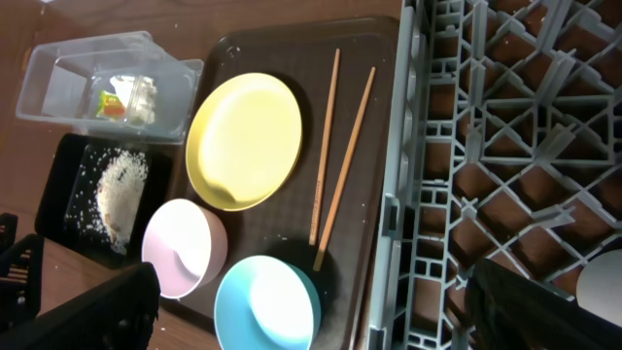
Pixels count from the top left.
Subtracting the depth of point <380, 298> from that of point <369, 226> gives 11 centimeters.
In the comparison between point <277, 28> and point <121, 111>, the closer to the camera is point <277, 28>.
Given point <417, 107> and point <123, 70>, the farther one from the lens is point <123, 70>.
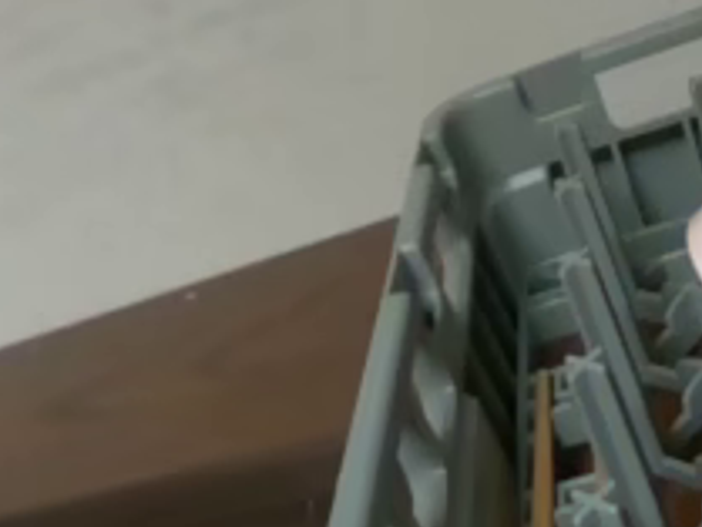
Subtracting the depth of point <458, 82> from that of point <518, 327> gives -14 centimeters.
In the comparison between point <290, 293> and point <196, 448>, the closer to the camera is point <196, 448>.
